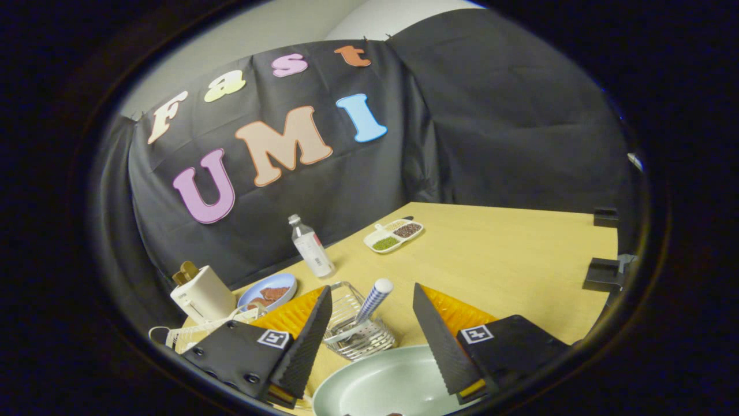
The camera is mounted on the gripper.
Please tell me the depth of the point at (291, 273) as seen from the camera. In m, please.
Looks like 0.570 m.
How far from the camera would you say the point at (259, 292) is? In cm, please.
Approximately 46.2 cm.
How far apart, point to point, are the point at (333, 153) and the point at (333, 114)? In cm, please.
Approximately 23.5 cm.
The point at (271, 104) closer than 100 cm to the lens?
yep
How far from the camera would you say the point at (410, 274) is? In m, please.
0.372 m or so.
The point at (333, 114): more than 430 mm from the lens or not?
yep
